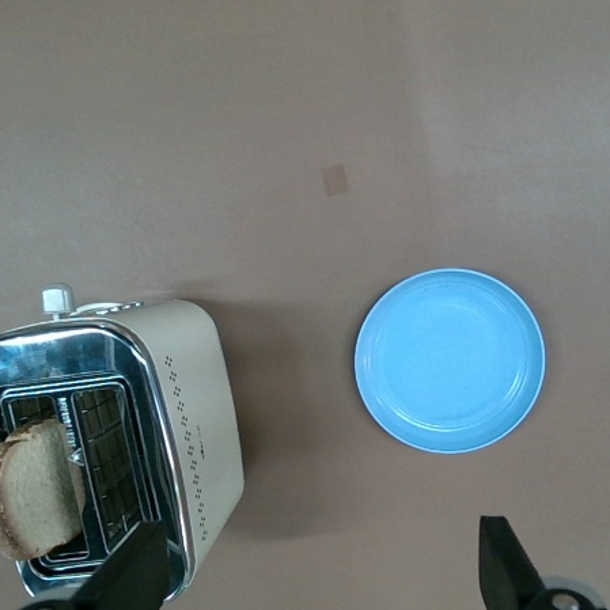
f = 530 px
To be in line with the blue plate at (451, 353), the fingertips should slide 4.2 inches to the right.
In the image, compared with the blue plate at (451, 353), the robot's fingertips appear lower.
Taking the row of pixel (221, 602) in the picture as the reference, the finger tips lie above it.
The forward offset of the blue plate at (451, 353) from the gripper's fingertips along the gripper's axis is 15.9 inches.
